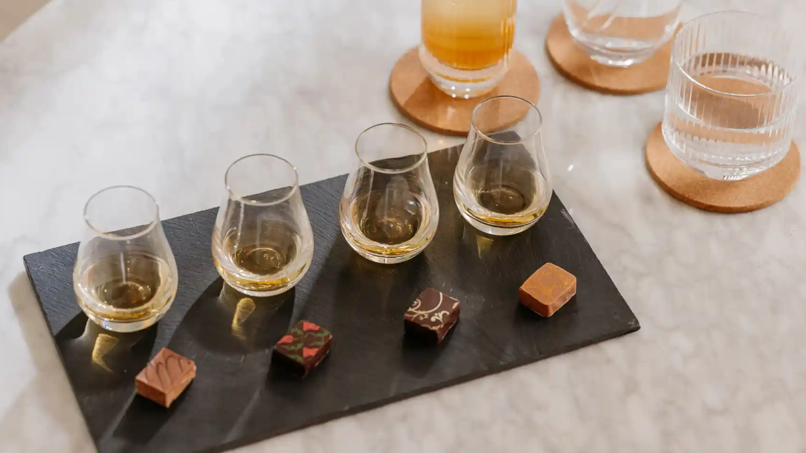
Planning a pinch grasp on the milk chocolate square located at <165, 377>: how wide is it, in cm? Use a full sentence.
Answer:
The breadth of the milk chocolate square located at <165, 377> is about 2.5 cm.
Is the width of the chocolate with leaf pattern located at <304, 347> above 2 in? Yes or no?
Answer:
no
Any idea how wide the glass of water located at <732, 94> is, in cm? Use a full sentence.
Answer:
The glass of water located at <732, 94> is roughly 8.3 cm across.
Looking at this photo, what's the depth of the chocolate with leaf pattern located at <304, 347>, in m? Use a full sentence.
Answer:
In this image, the depth of the chocolate with leaf pattern located at <304, 347> is roughly 0.845 m.
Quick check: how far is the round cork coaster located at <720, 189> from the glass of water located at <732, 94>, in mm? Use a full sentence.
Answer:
Taking depth into account, the round cork coaster located at <720, 189> and the glass of water located at <732, 94> are 83 mm apart.
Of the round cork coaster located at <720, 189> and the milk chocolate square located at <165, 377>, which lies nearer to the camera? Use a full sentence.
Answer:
The round cork coaster located at <720, 189> and the milk chocolate square located at <165, 377> differ in depth, and the closer of them is the milk chocolate square.
